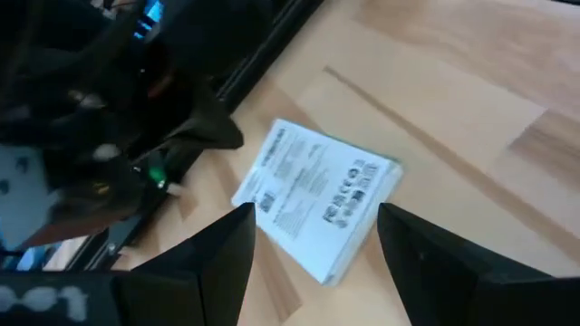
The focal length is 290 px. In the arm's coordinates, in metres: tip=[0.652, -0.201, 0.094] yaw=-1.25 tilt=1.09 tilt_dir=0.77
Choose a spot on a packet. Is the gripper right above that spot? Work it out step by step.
Packet: at (316, 196)
Going straight down, the gripper lands at: (413, 265)
Error right in the image ~ -0.058 m
Error up in the image ~ 0.059 m
Image right, in the arm's axes = (cos(yaw), sin(yaw)) = (cos(-1.25), sin(-1.25)) = (0.315, -0.949)
Image up, in the arm's axes = (-sin(yaw), cos(yaw)) = (0.949, 0.315)
Move = error right * image right + error up * image up = -0.058 * (0.315, -0.949) + 0.059 * (0.949, 0.315) = (0.038, 0.074) m
New position = tip + move = (0.652, -0.201) + (0.038, 0.074) = (0.690, -0.127) m
Distance to move = sqrt(0.038**2 + 0.074**2) = 0.083 m
Lined up (within 0.02 m)? 0.083 >= 0.02, so no
